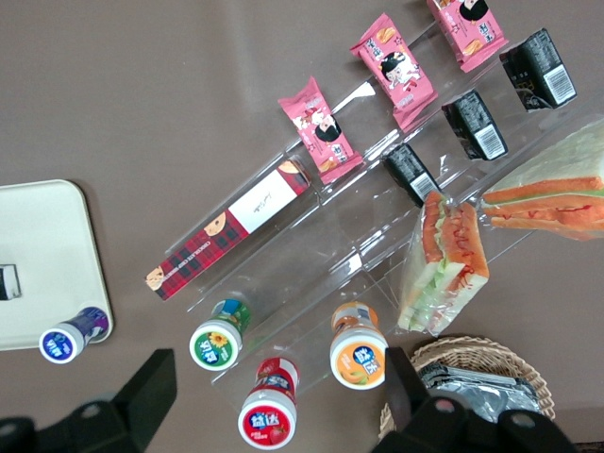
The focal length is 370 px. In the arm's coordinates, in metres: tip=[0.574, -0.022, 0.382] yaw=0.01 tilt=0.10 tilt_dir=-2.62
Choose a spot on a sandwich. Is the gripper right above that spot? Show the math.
Sandwich: pixel (444, 263)
Where the gripper would land: (323, 216)
Gap right in the image ~ 0.105 m
Gap up in the image ~ -0.001 m
Image right, in the arm's axes = (cos(yaw), sin(yaw)) = (cos(0.01), sin(0.01)) = (1.000, 0.010)
Image up, in the arm's axes = (-sin(yaw), cos(yaw)) = (-0.010, 1.000)
Move = gap right * image right + gap up * image up = 0.105 * (1.000, 0.010) + (-0.001) * (-0.010, 1.000) = (0.105, 0.000) m
Goal = tip + move = (0.574, -0.022) + (0.105, 0.000) = (0.679, -0.022) m
Distance to move = sqrt(0.105**2 + 0.000**2) = 0.105 m
Lined up (within 0.02 m)? 0.105 >= 0.02, so no
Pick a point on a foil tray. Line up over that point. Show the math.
Foil tray: pixel (476, 384)
Where the gripper would land: (323, 216)
Gap right in the image ~ 0.209 m
Gap up in the image ~ -0.224 m
Image right, in the arm's axes = (cos(yaw), sin(yaw)) = (cos(0.01), sin(0.01)) = (1.000, 0.010)
Image up, in the arm's axes = (-sin(yaw), cos(yaw)) = (-0.010, 1.000)
Move = gap right * image right + gap up * image up = 0.209 * (1.000, 0.010) + (-0.224) * (-0.010, 1.000) = (0.211, -0.222) m
Goal = tip + move = (0.574, -0.022) + (0.211, -0.222) = (0.785, -0.244) m
Distance to move = sqrt(0.211**2 + (-0.222)**2) = 0.306 m
Lined up already (within 0.02 m)? 0.306 >= 0.02, so no
